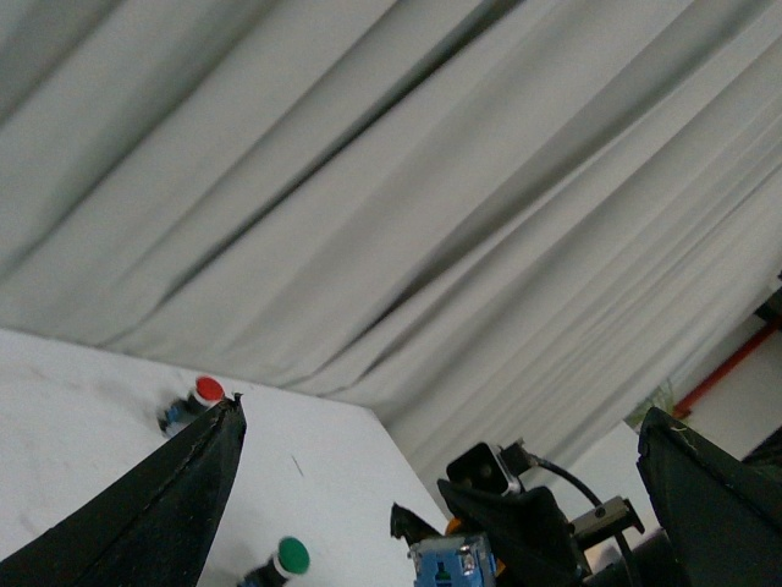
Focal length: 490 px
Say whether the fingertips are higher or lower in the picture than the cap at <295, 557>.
Higher.

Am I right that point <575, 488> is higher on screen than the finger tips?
No.

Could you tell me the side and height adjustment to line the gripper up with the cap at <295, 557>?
Left: 10.2 cm, down: 37.8 cm.

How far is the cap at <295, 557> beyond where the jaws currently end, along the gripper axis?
20.3 cm.

